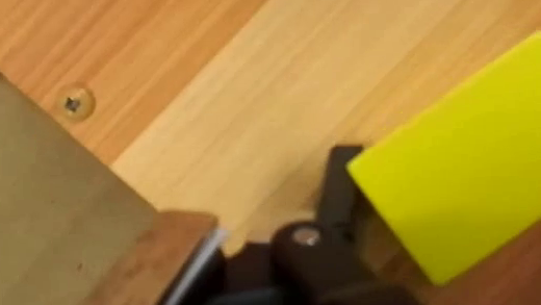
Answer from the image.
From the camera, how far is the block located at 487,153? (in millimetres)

144

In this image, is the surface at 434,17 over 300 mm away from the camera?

no

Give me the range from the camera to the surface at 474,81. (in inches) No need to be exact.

6

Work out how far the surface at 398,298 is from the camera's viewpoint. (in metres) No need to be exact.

0.10

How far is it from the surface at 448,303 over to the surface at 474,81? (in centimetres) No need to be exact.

6

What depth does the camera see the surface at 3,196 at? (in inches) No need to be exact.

11

